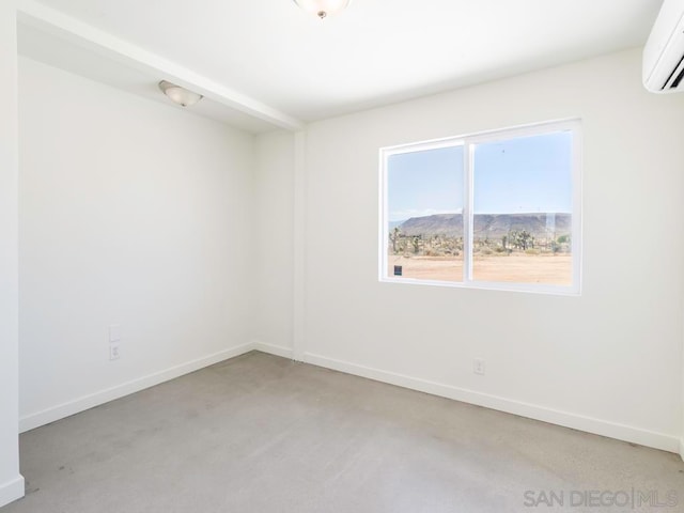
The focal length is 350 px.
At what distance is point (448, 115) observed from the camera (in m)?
2.90

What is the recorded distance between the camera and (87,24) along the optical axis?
201 centimetres

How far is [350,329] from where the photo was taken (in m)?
3.49

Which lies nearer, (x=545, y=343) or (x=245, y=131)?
(x=545, y=343)

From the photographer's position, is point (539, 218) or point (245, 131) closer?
point (539, 218)

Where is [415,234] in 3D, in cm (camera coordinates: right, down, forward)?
(68, -20, 325)

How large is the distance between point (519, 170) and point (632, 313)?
123 cm

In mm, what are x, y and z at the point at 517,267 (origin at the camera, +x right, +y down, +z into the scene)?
(1377, 88, 2750)

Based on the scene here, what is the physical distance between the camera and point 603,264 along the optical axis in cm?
233

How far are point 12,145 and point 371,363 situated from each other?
2.95 m

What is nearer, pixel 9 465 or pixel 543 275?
pixel 9 465

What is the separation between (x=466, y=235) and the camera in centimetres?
293

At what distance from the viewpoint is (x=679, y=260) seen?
2127mm

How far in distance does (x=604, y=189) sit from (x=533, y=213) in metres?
0.46

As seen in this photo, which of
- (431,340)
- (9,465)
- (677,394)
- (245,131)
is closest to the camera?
(9,465)

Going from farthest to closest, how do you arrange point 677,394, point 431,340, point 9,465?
point 431,340 → point 677,394 → point 9,465

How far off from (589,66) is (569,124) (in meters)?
0.36

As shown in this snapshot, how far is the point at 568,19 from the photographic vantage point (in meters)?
1.95

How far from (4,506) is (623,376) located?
140 inches

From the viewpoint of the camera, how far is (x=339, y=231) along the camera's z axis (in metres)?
3.54

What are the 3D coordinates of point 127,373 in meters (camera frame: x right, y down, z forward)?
(-1.82, 1.00, 2.99)

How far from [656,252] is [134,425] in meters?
3.63

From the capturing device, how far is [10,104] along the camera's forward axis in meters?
1.71
